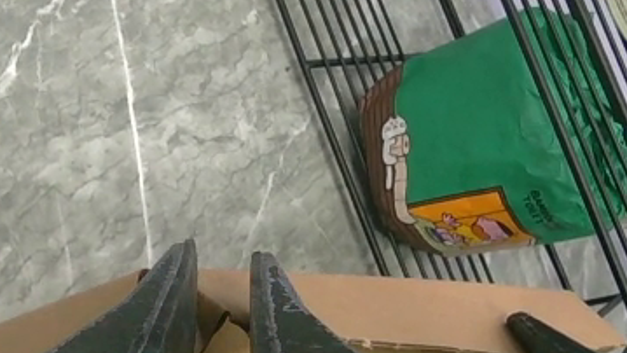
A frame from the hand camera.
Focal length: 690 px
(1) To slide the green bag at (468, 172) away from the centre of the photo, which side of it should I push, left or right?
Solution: left
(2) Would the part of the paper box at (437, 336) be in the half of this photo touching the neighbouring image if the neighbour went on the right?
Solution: yes
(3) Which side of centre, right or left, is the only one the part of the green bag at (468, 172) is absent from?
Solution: left
